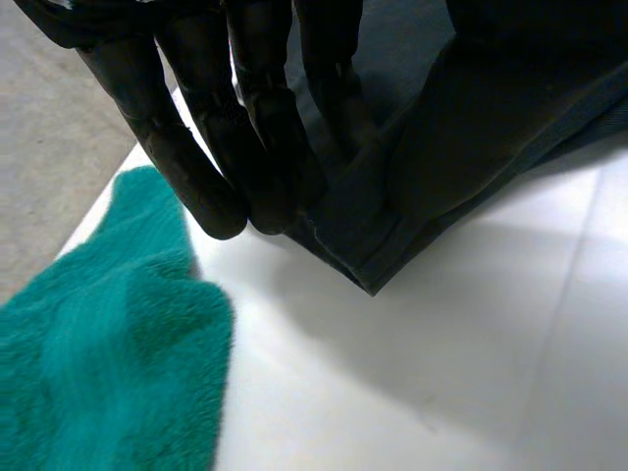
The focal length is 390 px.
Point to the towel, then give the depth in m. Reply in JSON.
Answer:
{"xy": [88, 363], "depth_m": 0.169}

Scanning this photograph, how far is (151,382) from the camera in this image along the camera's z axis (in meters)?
0.17

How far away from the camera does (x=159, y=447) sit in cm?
15.0

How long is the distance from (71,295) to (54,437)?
2.47 inches

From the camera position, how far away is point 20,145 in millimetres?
454

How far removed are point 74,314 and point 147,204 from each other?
10.3 centimetres

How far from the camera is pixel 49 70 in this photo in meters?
0.46

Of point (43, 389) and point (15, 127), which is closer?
point (43, 389)

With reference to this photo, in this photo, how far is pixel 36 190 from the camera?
1.546 ft

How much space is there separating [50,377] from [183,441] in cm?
7.1

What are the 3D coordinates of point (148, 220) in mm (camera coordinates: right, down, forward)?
(-108, -12, 250)

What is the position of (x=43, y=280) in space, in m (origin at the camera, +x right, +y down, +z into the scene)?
(-0.148, 0.023, 0.209)

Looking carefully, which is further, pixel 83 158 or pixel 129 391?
pixel 83 158

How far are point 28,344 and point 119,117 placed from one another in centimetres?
42.9

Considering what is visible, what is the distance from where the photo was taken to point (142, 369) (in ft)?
0.56

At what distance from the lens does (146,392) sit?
0.553ft

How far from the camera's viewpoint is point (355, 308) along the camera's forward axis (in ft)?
0.49
